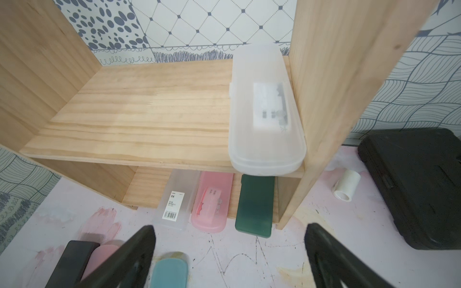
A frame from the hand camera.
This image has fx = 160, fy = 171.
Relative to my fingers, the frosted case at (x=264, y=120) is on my right.
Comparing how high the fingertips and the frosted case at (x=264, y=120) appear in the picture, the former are lower.
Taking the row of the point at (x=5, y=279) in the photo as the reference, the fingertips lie above it.
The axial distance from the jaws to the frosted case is 0.100m.
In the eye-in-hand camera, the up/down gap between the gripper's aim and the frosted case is 0.030m up.
